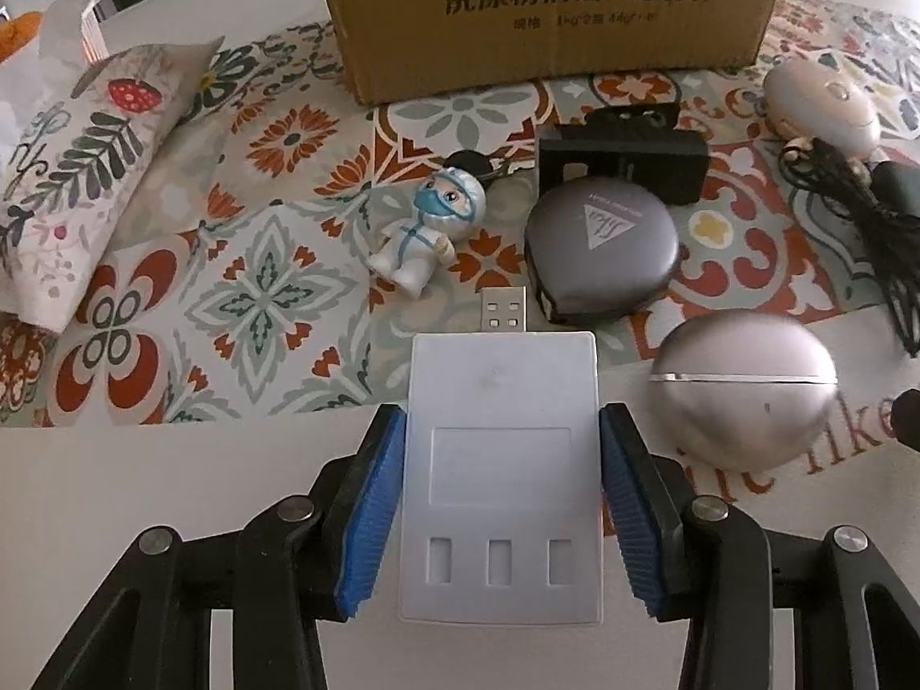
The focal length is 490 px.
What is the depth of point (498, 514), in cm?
10.4
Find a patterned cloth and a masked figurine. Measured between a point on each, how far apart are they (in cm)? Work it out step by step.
Patterned cloth: pixel (232, 295), depth ≈ 18.8 cm
Masked figurine: pixel (450, 197), depth ≈ 17.5 cm
Gap in the image plane ≈ 10.2 cm
Depth gap = 18.8 − 17.5 = 1.3 cm
Total distance = √(gap in the image plane² + depth gap²) = √(10.2² + 1.3²) = 10.3 cm
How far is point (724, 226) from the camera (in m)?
0.190
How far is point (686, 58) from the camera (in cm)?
23.6
